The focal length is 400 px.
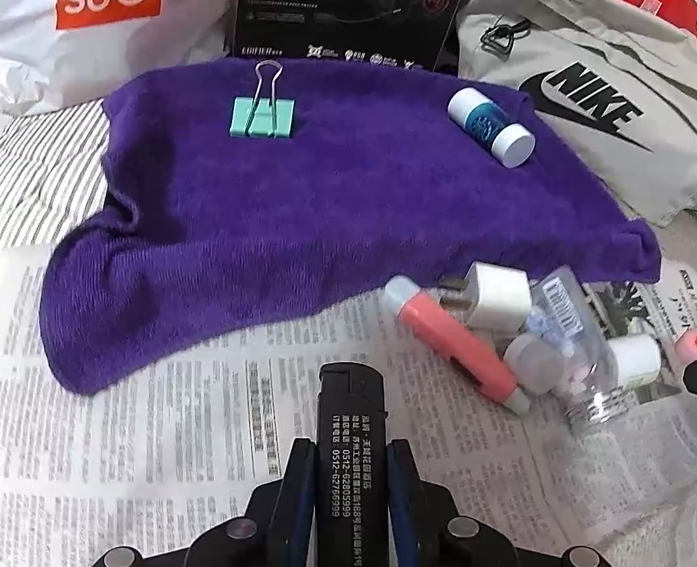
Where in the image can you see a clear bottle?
[578, 346]

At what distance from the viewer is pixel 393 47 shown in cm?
36.6

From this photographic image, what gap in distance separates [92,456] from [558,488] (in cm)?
20.2

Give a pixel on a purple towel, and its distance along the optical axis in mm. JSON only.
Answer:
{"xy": [304, 209], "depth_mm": 222}

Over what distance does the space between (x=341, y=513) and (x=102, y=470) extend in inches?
3.80

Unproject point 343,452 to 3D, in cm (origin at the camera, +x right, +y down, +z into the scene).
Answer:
(-0.1, 4.9, 10.9)

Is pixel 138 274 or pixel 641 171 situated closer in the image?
pixel 138 274

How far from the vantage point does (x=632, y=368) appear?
163 millimetres

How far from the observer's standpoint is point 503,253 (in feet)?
0.645

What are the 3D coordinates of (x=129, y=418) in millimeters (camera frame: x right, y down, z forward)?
(-89, 51, 137)

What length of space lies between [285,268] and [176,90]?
0.198 m

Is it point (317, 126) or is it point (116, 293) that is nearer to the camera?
point (116, 293)

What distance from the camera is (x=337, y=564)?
8.8 cm

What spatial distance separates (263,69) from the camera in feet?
0.816

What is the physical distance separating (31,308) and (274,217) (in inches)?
5.47

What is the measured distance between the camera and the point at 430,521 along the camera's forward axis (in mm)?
72

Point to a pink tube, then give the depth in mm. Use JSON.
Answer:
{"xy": [454, 346], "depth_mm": 175}

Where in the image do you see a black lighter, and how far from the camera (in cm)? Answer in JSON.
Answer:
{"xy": [352, 484], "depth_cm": 10.3}

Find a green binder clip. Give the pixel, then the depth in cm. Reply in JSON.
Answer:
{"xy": [261, 115], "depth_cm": 25.7}

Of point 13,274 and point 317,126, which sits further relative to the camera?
point 317,126

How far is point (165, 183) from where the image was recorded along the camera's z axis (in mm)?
215

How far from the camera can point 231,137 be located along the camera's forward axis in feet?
0.842

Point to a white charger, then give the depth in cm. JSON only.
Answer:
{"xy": [497, 296], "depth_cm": 18.1}
